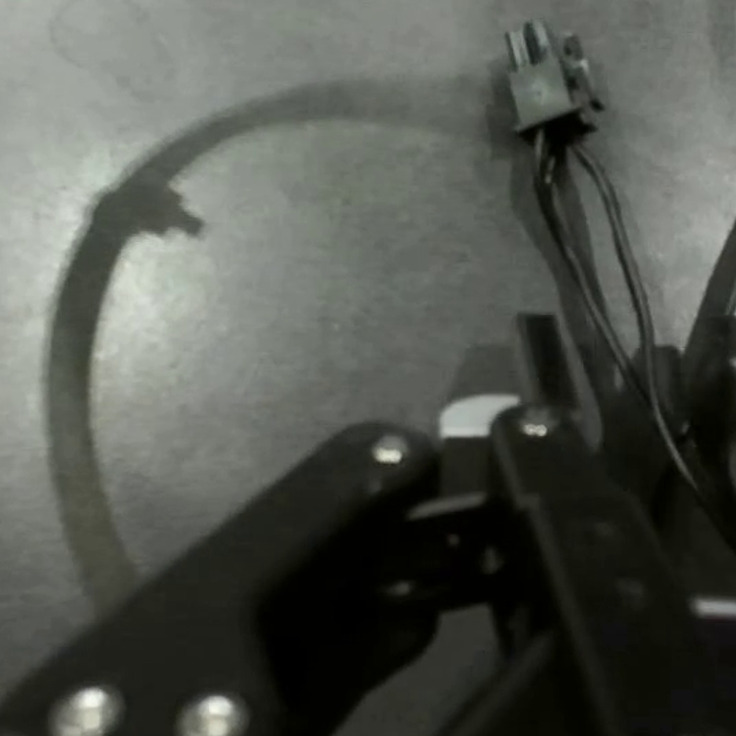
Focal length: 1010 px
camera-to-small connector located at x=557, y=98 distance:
0.19 m.
